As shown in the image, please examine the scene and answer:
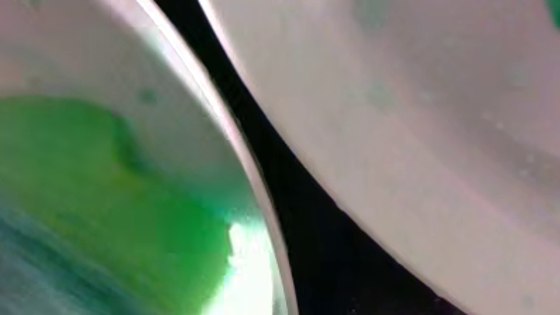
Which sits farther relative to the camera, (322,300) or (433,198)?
(322,300)

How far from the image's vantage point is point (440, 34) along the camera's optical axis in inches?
2.57

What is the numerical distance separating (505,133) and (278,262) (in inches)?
1.75

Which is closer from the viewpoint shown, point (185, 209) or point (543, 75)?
point (543, 75)

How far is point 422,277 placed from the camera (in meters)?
0.068

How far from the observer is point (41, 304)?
0.353ft

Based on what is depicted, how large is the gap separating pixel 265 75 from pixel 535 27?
37mm

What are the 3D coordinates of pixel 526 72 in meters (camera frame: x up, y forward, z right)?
(0.012, 0.064, 0.034)

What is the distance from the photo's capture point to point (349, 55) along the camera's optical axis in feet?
0.219

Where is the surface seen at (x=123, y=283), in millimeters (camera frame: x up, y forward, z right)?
(-27, 98, -34)

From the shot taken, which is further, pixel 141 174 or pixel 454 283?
pixel 141 174

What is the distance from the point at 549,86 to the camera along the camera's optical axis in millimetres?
63

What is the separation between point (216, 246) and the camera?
0.288 ft

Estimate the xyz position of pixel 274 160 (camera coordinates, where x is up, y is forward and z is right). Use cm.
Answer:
(-0.1, 8.1, -0.1)

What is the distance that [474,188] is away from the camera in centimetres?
6.8

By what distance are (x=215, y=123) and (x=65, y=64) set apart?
0.031 meters

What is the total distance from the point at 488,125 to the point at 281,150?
33 millimetres

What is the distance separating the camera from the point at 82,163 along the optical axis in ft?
0.303

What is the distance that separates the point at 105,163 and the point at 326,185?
0.154 ft

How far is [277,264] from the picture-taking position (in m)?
0.085
